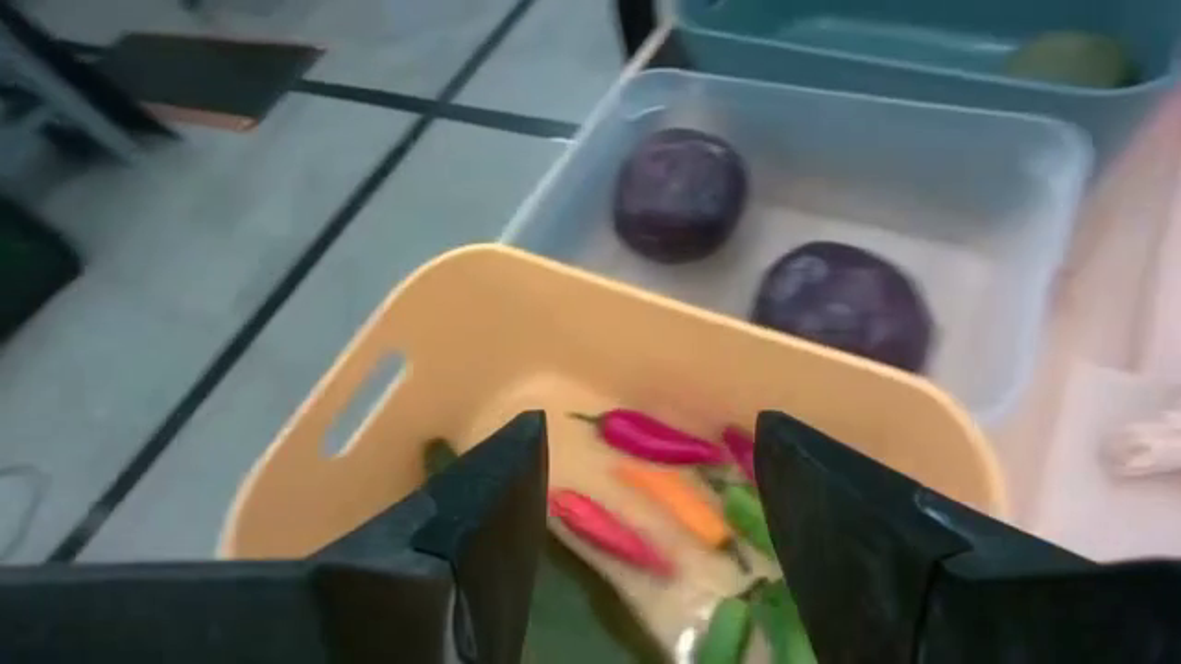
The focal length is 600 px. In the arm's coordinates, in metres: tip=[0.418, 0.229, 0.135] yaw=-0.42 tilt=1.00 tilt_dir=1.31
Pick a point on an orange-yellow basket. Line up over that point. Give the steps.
Orange-yellow basket: pixel (464, 351)
Spot straight below the gripper: (716, 599)
Error right in the picture: about -0.091 m
Error up in the picture: about 0.096 m
Picture right, in the arm's axes = (cos(yaw), sin(yaw)) = (cos(-0.42), sin(-0.42)) = (0.913, -0.408)
Picture up, in the arm's axes = (-sin(yaw), cos(yaw)) = (0.408, 0.913)
Move = error right * picture right + error up * picture up = -0.091 * (0.913, -0.408) + 0.096 * (0.408, 0.913) = (-0.044, 0.125) m
New position = tip + move = (0.418, 0.229) + (-0.044, 0.125) = (0.374, 0.354) m
Length of the move = sqrt((-0.044)^2 + 0.125^2) = 0.133 m
Lined up already (within 0.02 m)? 0.133 >= 0.02, so no
